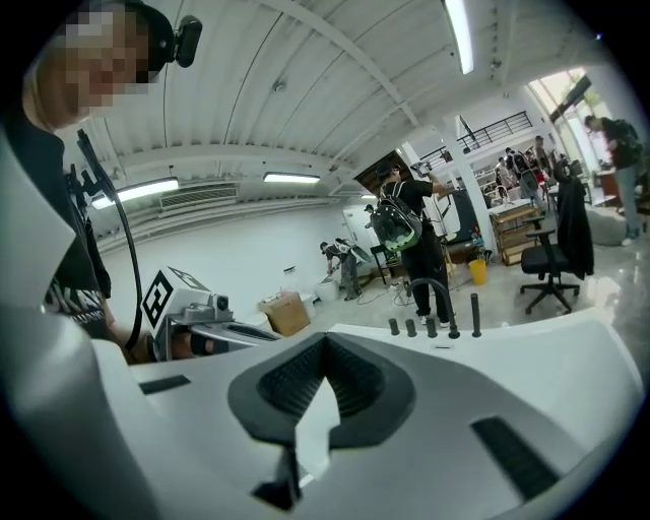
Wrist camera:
Point to the faucet. (x=452, y=317)
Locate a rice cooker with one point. No rice cooker in this image.
